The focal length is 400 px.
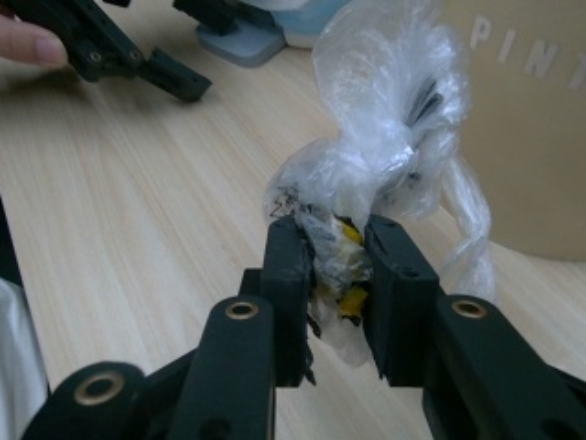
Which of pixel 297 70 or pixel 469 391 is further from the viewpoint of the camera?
pixel 297 70

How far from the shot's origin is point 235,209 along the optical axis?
21.8 centimetres

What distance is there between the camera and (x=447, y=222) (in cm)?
19.9

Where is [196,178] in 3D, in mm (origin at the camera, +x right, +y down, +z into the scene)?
(-56, -24, 234)

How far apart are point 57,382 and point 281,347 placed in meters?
0.148

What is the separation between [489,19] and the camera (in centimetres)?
11.2

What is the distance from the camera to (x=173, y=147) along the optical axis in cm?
25.0

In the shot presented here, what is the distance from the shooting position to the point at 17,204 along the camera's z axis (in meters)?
0.236

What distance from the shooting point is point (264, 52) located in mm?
280

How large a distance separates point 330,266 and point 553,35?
0.093 meters

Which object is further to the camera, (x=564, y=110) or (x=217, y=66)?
(x=217, y=66)

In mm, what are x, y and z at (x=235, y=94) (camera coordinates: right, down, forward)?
(-39, -86, 272)

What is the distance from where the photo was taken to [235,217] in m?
0.215

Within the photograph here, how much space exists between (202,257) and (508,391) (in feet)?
0.552

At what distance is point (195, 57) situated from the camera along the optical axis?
0.985 feet

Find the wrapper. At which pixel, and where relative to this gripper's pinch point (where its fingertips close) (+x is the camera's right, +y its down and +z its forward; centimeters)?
[378, 173], offset (1.2, -2.0, -1.0)

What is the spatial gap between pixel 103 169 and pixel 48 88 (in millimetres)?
108

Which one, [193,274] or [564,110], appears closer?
[564,110]
